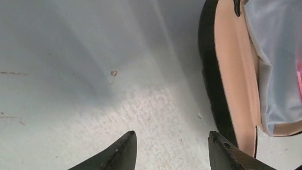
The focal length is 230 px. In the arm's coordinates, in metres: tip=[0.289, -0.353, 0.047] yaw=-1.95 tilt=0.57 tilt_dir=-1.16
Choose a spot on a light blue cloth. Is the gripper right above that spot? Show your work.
Light blue cloth: pixel (281, 62)
Going straight down, the gripper lands at: (154, 113)
Error right in the picture ≈ 0.103 m
Error up in the picture ≈ 0.034 m
Picture right, in the arm's axes = (cos(yaw), sin(yaw)) = (cos(-1.95), sin(-1.95)) = (-0.370, -0.929)
Picture up, in the arm's axes = (-sin(yaw), cos(yaw)) = (0.929, -0.370)
Move = error right × picture right + error up × picture up = 0.103 × (-0.370, -0.929) + 0.034 × (0.929, -0.370) = (-0.007, -0.108) m
Goal = tip + move = (0.289, -0.353) + (-0.007, -0.108) = (0.282, -0.461) m
Length of the move = √((-0.007)² + (-0.108)²) = 0.108 m
Lined up (within 0.02 m)? 0.108 ≥ 0.02, so no
